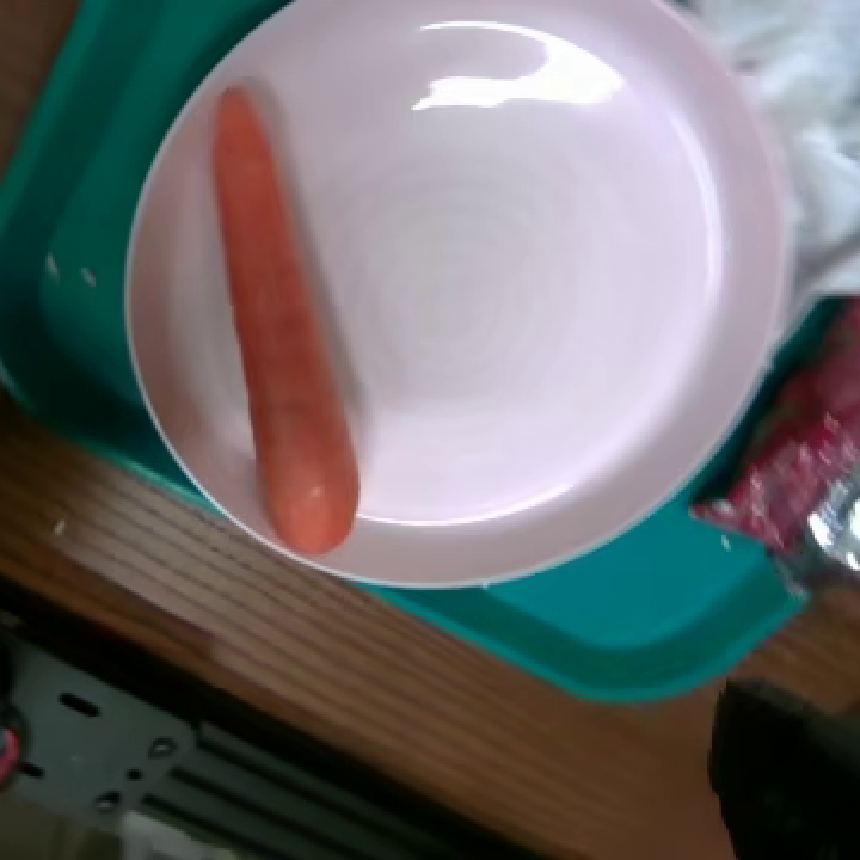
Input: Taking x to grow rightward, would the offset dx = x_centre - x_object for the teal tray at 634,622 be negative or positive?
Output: negative
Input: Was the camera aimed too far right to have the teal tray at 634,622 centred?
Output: no
